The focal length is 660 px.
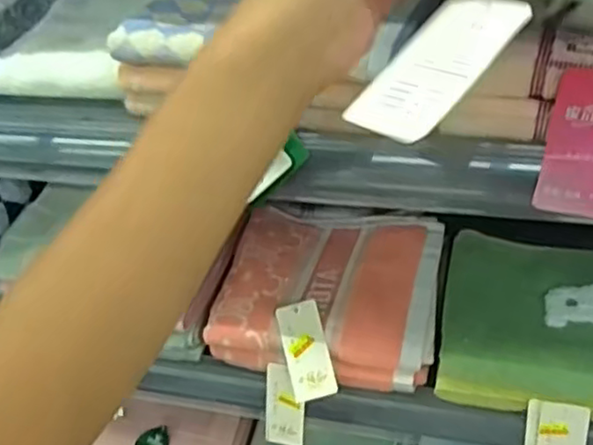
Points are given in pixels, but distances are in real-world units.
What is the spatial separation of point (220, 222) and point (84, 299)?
0.068 m

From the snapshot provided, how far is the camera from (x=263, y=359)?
56.0cm

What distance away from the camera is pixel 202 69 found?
0.892 feet

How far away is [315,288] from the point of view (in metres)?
0.580

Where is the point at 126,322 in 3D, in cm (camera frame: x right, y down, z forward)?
(-7.4, 4.5, 28.9)

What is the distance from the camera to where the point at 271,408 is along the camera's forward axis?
0.563m

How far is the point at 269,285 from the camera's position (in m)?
0.578

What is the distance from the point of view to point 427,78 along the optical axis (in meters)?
0.265

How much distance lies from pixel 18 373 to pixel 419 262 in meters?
0.386

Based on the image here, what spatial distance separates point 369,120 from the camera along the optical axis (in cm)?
26.3

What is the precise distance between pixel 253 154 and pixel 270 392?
12.55 inches

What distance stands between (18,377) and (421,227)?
43.1 centimetres

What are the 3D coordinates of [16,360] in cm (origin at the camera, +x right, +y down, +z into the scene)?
(-11.4, 5.7, 26.9)

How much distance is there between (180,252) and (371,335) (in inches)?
10.95

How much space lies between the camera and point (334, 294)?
57.0 centimetres

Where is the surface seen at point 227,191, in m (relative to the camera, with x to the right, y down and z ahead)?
(-0.030, -0.012, 0.298)

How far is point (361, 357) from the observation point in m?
0.533

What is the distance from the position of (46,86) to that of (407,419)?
51.3cm
